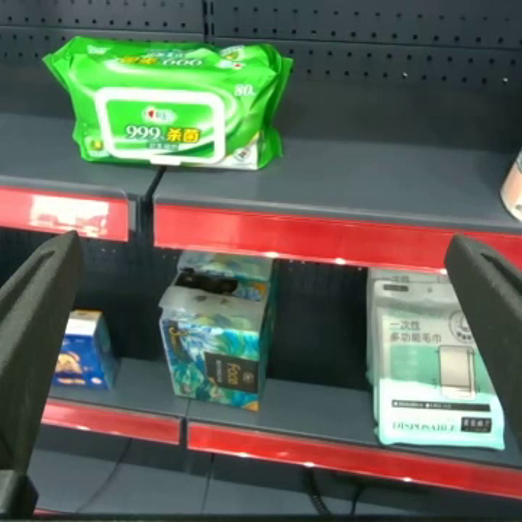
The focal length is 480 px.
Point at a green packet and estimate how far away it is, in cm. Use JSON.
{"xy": [176, 100], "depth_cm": 41.0}
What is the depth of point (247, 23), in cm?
58.8
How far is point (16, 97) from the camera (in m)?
0.577
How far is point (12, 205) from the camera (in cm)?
45.0
